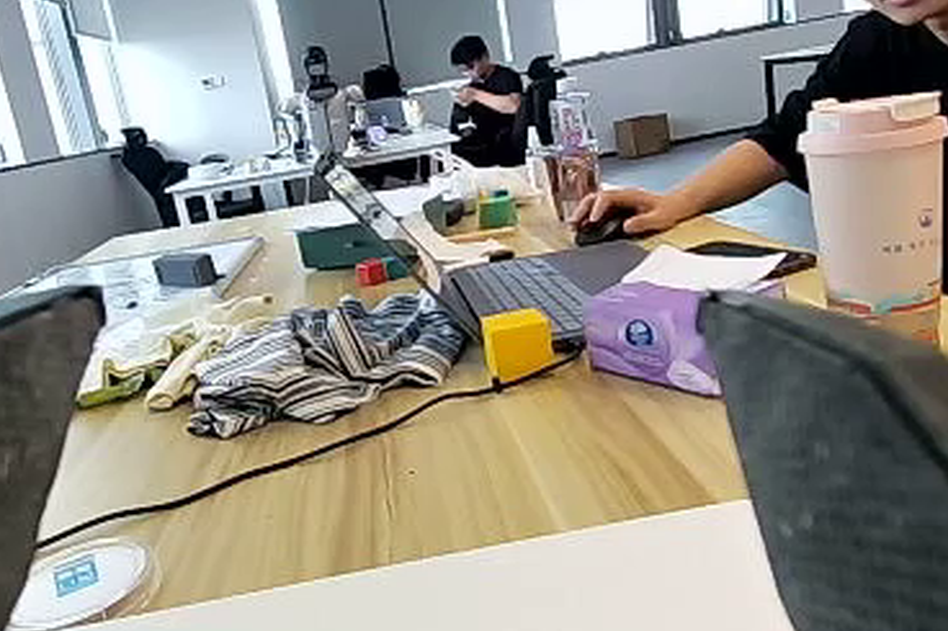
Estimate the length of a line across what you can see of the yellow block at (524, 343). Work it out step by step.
Actual size ≈ 5.7 cm
Edge pixels: (484, 350), (550, 339)
Size in the image = √((550 − 484)² + (350 − 339)²) = 67 px
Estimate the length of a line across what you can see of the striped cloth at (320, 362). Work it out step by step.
Actual size ≈ 25.0 cm
Edge pixels: (194, 398), (454, 326)
Size in the image = √((454 − 194)² + (398 − 326)²) = 270 px
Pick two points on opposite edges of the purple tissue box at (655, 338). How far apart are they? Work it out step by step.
Actual size ≈ 7.2 cm
Edge pixels: (649, 378), (664, 287)
Size in the image = √((664 − 649)² + (378 − 287)²) = 92 px
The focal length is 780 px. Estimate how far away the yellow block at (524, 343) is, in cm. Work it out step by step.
Distance = focal length × actual size ÷ size in the image = 780 × 5.7 ÷ 67 = 66.4 cm
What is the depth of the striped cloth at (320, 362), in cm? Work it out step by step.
Distance = focal length × actual size ÷ size in the image = 780 × 25.0 ÷ 270 = 72.2 cm
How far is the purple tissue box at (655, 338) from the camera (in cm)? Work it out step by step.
Distance = focal length × actual size ÷ size in the image = 780 × 7.2 ÷ 92 = 61.0 cm
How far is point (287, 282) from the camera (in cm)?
110.1
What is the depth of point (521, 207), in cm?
132.6
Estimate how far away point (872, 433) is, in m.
0.063
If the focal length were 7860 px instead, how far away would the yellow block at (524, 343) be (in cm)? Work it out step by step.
Distance = focal length × actual size ÷ size in the image = 7860 × 5.7 ÷ 67 = 668.7 cm
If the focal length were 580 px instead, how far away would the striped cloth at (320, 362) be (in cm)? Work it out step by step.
Distance = focal length × actual size ÷ size in the image = 580 × 25.0 ÷ 270 = 53.7 cm
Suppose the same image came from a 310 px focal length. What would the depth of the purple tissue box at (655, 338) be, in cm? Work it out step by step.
Distance = focal length × actual size ÷ size in the image = 310 × 7.2 ÷ 92 = 24.3 cm
